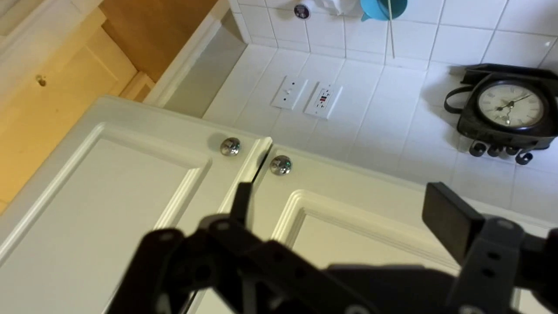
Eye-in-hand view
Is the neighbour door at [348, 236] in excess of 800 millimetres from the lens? no
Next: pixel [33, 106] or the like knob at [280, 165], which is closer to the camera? the like knob at [280, 165]
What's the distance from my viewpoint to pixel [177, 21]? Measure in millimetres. 2484 millimetres
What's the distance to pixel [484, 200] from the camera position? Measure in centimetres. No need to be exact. 67 centimetres
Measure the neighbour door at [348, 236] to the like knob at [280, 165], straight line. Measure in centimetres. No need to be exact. 12 centimetres
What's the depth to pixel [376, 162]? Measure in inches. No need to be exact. 29 inches
